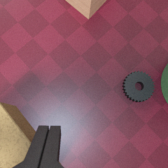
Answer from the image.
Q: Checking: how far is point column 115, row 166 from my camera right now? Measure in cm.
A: about 19.3cm
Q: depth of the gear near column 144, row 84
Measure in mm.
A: about 200mm
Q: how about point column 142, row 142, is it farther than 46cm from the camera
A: no
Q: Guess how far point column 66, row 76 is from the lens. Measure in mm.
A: about 206mm
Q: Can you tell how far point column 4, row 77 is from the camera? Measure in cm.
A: about 20.3cm
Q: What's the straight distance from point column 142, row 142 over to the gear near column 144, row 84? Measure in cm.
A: about 5.5cm
